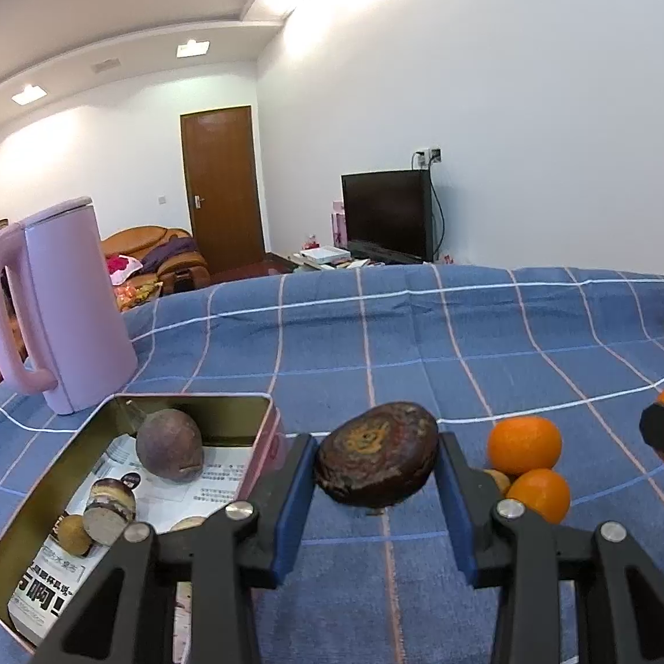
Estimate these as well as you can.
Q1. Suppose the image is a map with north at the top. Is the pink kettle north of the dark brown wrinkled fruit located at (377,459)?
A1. yes

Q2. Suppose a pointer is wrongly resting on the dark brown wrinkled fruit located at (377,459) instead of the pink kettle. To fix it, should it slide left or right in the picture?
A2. left

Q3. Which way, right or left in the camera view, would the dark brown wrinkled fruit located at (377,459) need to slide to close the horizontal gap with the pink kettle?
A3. left

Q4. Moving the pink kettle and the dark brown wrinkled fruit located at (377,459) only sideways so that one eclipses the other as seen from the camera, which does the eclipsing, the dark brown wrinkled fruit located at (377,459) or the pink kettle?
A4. the dark brown wrinkled fruit

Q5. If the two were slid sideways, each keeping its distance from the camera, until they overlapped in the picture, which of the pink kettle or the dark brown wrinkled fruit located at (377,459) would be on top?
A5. the dark brown wrinkled fruit

